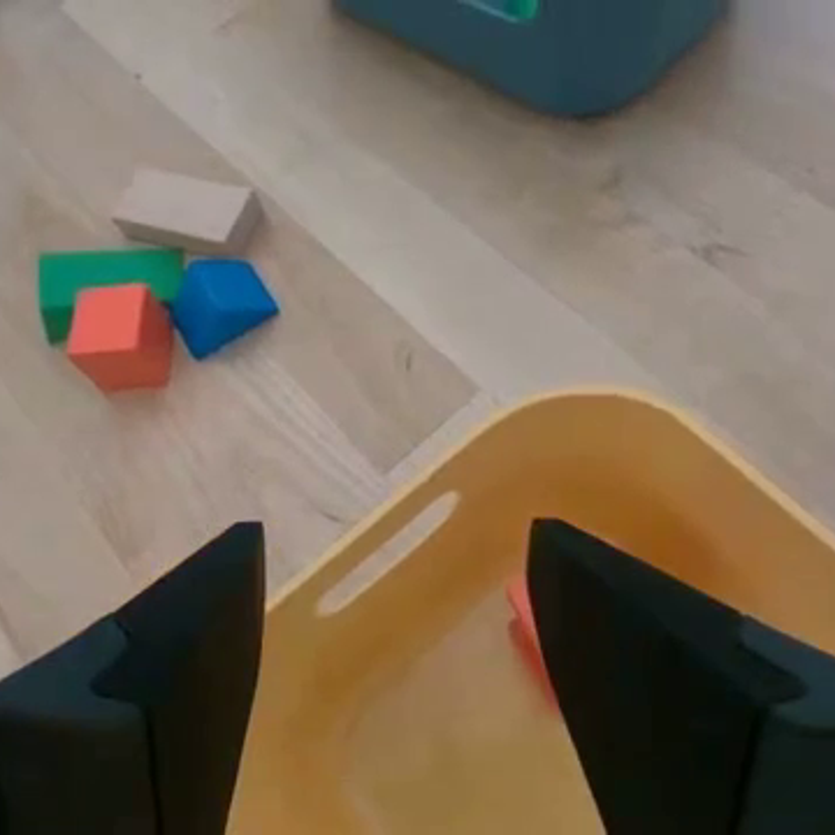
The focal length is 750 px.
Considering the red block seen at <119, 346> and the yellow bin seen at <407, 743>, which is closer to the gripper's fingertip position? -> The yellow bin.
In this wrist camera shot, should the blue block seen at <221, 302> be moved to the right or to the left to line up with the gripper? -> Right.
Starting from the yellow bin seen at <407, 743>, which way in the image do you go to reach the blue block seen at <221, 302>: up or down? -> Up.
